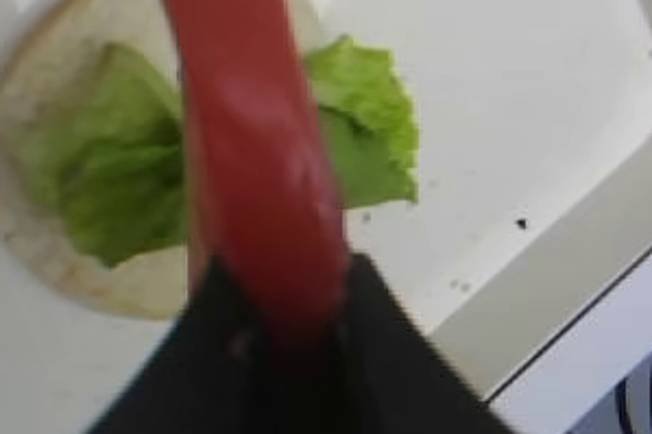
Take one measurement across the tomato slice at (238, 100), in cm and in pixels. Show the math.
Actual size ≈ 1.1 cm
Edges: (187, 110), (307, 89)
Apparent size = √((307 − 187)² + (110 − 89)²) = 122 px
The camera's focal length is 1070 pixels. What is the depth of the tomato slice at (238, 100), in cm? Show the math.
Depth = focal length × actual size ÷ apparent size = 1070 × 1.1 ÷ 122 = 9.6 cm
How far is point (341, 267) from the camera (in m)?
0.103
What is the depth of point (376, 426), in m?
0.080
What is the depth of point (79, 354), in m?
0.257
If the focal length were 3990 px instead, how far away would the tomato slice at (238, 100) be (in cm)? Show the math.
Depth = focal length × actual size ÷ apparent size = 3990 × 1.1 ÷ 122 = 36.0 cm
